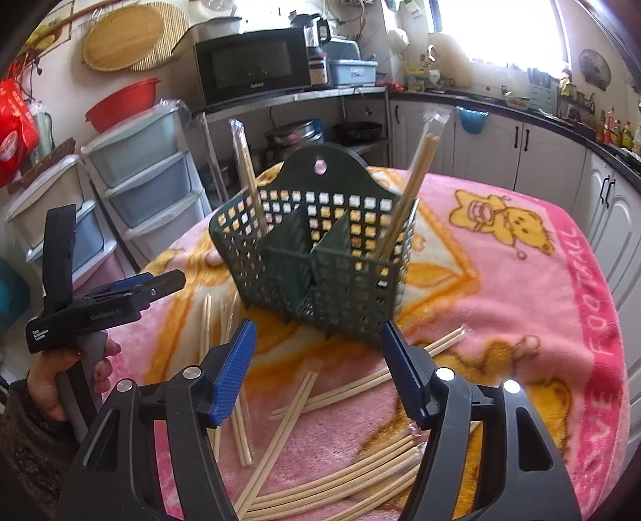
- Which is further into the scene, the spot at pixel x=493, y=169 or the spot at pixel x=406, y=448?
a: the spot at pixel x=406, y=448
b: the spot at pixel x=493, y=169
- b
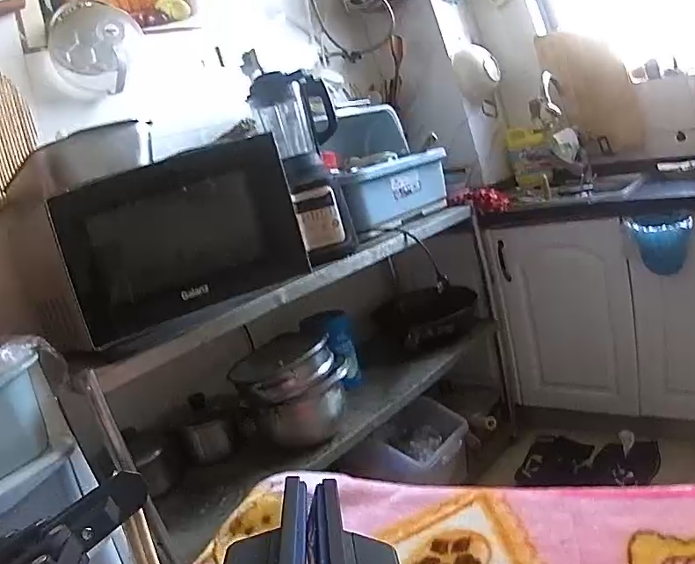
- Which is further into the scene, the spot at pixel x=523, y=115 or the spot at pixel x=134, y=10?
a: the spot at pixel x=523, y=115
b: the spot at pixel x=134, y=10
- a
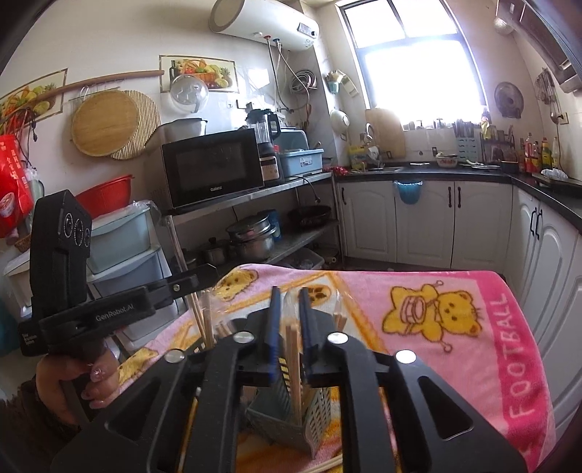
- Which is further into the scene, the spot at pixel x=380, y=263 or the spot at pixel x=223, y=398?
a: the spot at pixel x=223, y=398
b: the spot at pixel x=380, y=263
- b
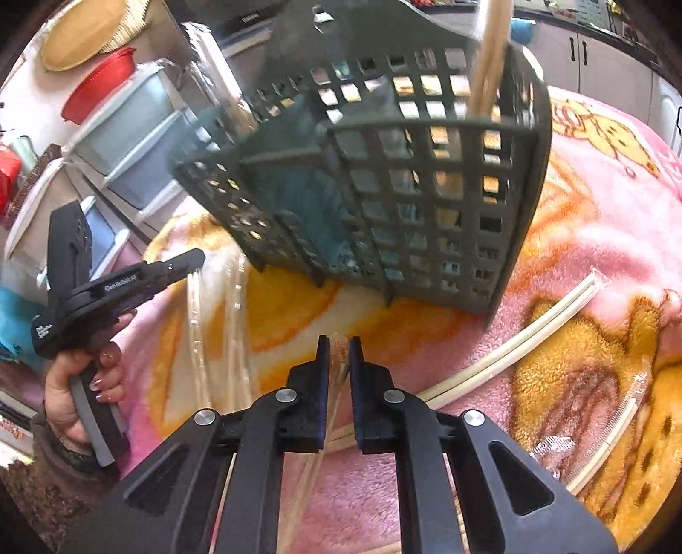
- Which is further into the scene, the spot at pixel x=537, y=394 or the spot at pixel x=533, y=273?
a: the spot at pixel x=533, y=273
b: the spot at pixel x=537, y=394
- a
